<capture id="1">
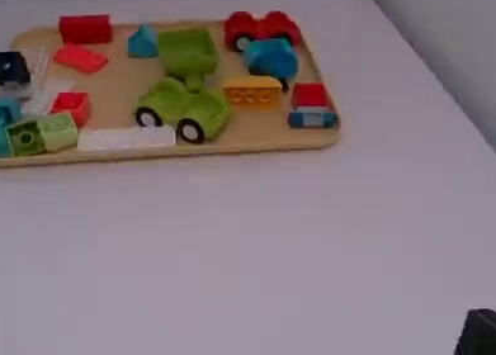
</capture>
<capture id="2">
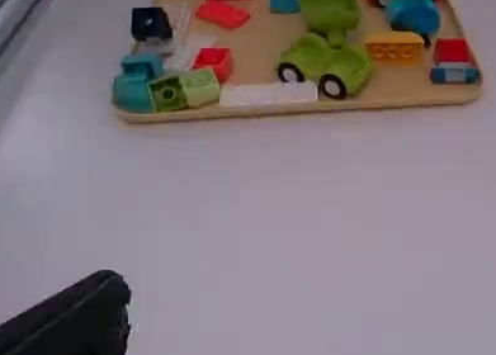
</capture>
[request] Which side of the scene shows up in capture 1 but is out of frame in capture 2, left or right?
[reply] right
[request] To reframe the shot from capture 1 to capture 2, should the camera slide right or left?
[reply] left
